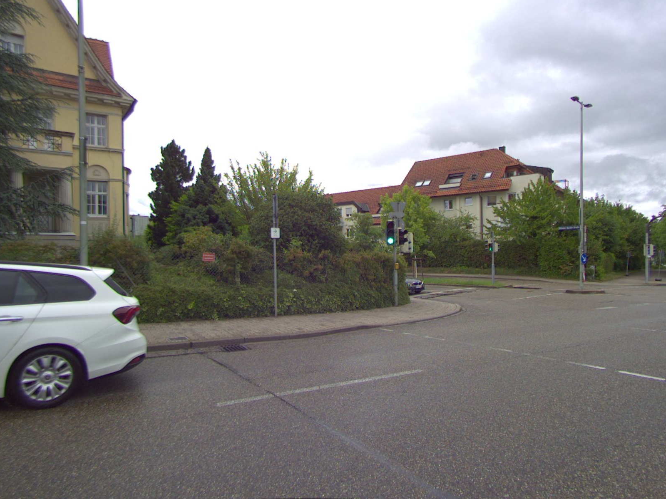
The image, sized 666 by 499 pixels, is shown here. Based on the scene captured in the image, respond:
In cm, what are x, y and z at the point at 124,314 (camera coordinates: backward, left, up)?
(-446, 233, -70)

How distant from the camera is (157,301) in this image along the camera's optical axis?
186 inches

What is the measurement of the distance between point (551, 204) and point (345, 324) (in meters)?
32.6

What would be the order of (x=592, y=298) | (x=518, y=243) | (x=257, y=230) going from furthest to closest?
1. (x=518, y=243)
2. (x=592, y=298)
3. (x=257, y=230)

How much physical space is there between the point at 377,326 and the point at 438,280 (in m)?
21.4

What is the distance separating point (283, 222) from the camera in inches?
496

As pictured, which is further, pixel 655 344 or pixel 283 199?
pixel 283 199

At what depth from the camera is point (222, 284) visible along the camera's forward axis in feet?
32.8

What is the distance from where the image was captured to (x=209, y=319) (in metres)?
9.24

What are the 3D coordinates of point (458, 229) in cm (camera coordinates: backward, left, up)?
(-4290, -1287, 198)

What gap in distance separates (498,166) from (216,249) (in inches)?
1744

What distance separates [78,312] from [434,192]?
160 feet

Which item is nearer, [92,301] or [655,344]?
[92,301]

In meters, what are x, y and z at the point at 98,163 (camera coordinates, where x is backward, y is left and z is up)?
(-20.09, 11.85, 4.18)

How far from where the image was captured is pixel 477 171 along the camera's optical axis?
1950 inches

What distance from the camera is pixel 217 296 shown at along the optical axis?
966cm

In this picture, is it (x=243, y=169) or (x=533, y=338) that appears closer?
(x=533, y=338)

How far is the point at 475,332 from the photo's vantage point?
29.3 ft

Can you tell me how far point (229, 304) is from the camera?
387 inches

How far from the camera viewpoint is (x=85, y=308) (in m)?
4.25

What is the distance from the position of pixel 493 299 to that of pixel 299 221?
954 cm

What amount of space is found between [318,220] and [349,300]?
2.60 m

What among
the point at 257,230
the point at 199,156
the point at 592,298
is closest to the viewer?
the point at 257,230
